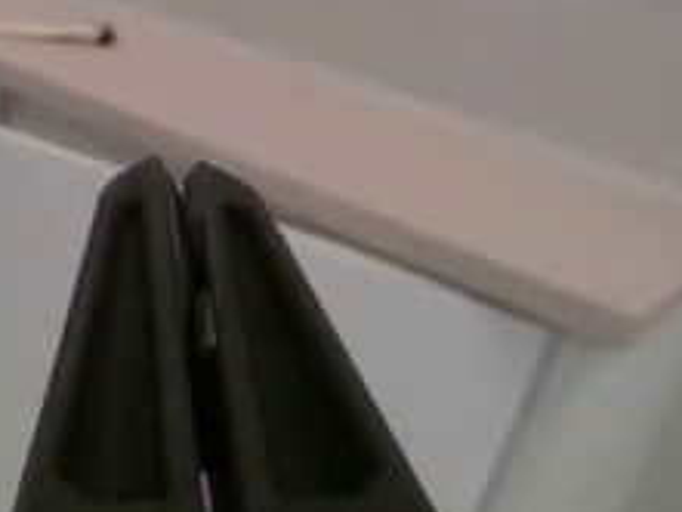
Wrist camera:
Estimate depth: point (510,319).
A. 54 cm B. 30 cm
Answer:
A.
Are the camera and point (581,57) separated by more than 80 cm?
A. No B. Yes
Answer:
B.
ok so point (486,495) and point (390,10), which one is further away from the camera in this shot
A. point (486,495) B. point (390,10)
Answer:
B.
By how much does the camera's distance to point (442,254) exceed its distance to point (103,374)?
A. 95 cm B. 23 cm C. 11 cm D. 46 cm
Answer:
D.
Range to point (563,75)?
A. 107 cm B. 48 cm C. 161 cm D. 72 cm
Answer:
A.
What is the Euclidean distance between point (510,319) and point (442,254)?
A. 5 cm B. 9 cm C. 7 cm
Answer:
A.
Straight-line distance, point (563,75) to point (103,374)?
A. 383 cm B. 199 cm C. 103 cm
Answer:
C.
